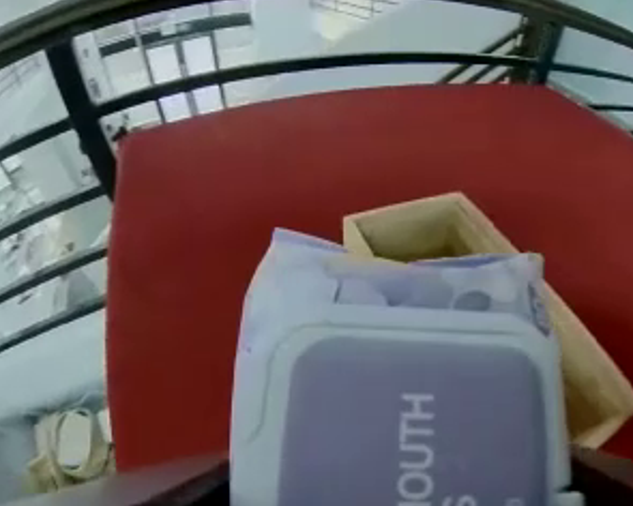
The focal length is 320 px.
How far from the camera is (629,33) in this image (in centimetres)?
82.2

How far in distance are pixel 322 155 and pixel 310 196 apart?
0.115 meters

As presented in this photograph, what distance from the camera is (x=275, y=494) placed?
0.059 metres

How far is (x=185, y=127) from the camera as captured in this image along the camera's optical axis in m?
0.665

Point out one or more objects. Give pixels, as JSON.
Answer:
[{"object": "wipes packet", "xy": [402, 470]}, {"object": "wooden box", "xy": [443, 236]}]

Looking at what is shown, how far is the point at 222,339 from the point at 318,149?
368 mm

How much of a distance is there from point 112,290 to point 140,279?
35 mm

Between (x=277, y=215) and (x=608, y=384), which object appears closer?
(x=608, y=384)

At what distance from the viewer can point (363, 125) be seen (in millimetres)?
611

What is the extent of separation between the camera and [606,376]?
0.156m

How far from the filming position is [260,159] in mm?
544

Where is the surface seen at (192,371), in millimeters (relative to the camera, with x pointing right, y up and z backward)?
(-118, -106, -289)

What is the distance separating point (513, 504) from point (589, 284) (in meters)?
0.385

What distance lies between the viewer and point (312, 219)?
16.72 inches

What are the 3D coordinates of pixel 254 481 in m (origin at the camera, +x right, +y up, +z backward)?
(-0.016, -0.048, -0.061)

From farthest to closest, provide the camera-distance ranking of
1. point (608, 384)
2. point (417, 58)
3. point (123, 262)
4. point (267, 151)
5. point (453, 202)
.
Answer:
1. point (417, 58)
2. point (267, 151)
3. point (123, 262)
4. point (453, 202)
5. point (608, 384)

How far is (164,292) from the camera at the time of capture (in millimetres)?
360

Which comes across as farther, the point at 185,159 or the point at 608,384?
the point at 185,159
